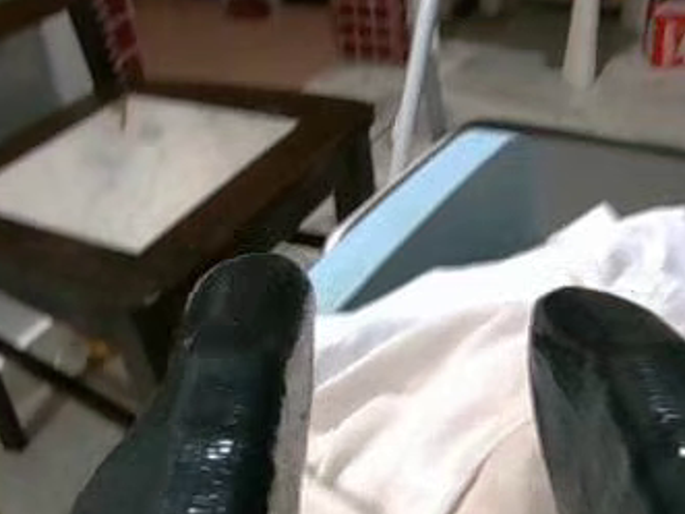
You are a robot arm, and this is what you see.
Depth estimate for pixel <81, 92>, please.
about 123.1 cm
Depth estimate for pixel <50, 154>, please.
about 98.4 cm
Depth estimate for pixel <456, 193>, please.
about 41.7 cm
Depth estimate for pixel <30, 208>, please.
about 88.8 cm
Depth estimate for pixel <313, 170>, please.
about 89.9 cm
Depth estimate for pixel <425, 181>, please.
about 42.4 cm
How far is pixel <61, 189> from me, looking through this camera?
about 91.3 cm
